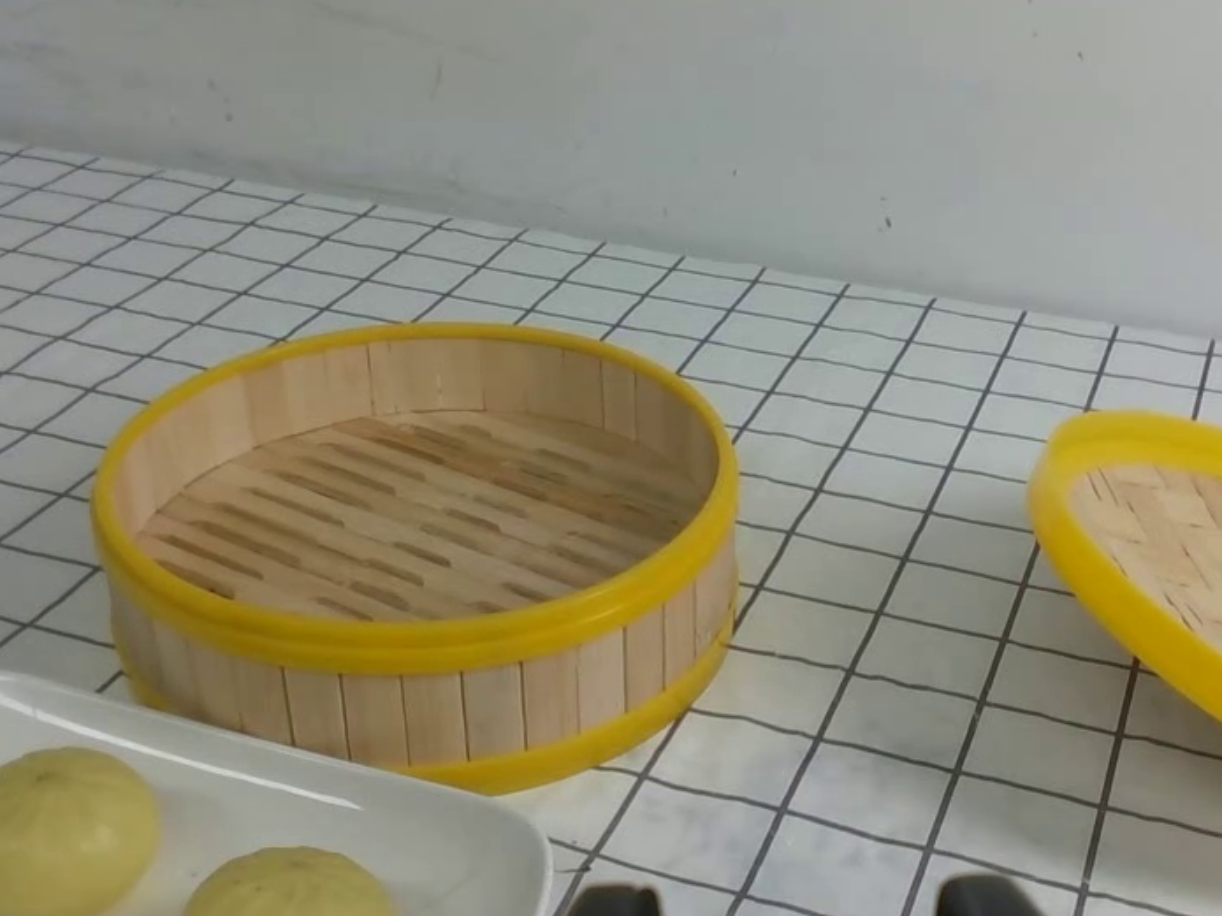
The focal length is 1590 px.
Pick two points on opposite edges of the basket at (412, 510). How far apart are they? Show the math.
Real size ≈ 20.4 cm
Opposite edges: (101, 558), (734, 558)
Size in pixels = 734 − 101 = 633 px
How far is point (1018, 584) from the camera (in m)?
0.620
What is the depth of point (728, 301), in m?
0.843
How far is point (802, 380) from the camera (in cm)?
76.8
